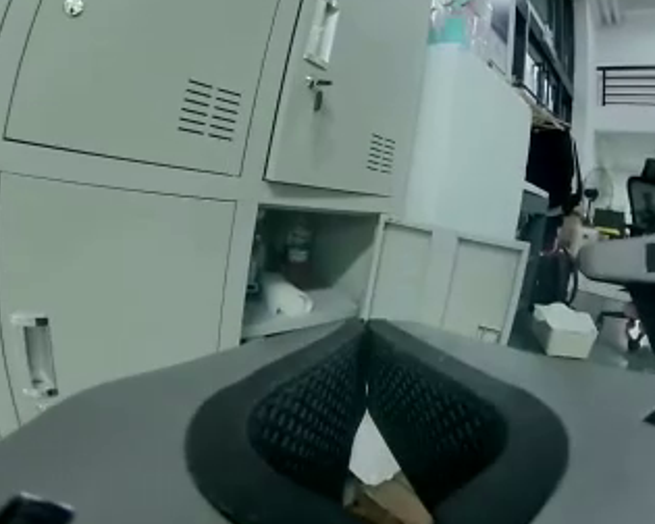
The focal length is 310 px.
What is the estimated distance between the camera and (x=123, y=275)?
1.124 ft

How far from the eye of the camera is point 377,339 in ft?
0.355

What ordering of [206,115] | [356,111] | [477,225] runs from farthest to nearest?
[477,225] → [356,111] → [206,115]

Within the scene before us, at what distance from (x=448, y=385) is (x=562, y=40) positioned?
656.6 cm

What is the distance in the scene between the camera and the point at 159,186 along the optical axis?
13.09 inches

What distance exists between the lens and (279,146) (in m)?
0.387

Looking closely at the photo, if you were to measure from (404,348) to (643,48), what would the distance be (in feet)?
27.457

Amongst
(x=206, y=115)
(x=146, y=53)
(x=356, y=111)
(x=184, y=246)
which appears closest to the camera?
(x=146, y=53)

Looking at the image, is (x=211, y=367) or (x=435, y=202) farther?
(x=435, y=202)

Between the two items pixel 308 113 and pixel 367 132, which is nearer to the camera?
pixel 308 113

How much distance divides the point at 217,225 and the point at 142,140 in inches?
5.33

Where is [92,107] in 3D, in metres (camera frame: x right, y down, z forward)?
(-0.247, -0.141, 0.260)

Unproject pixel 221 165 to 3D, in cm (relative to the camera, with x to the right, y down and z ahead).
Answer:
(-13.2, -11.3, 36.7)

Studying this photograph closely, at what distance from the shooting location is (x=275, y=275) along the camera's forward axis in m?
0.693

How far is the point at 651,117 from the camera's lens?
3791 mm

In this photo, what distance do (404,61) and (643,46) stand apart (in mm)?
7979

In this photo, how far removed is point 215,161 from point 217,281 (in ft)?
0.512

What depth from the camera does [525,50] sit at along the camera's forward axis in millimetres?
2403

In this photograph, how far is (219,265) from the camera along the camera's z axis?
411 mm

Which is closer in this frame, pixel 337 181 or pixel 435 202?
pixel 337 181

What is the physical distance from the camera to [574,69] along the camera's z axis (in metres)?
4.201

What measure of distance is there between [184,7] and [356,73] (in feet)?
0.876

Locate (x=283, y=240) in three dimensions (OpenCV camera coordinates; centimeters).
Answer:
(-10.6, -5.0, 76.7)
